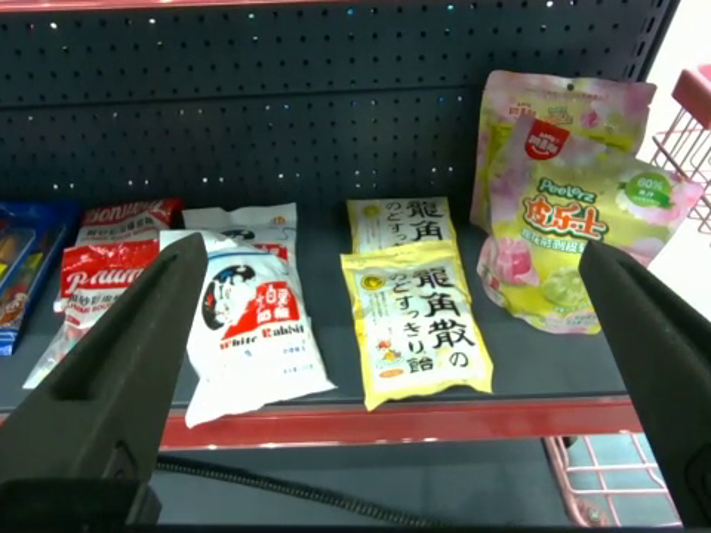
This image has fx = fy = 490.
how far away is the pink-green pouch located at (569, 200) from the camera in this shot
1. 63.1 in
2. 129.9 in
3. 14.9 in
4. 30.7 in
3
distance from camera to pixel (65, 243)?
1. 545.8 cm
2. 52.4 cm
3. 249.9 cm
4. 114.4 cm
2
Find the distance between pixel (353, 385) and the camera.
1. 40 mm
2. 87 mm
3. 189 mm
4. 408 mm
4
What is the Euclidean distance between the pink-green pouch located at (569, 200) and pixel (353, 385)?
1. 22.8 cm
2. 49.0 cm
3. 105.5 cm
1
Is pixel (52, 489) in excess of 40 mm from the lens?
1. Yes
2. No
1
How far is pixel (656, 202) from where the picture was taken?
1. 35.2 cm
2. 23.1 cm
1
